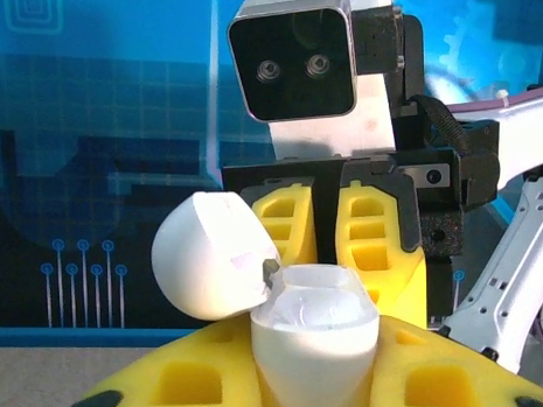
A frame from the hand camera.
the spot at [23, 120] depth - 67.0 cm.
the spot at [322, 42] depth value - 15.5 cm.
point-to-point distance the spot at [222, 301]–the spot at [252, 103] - 11.2 cm.
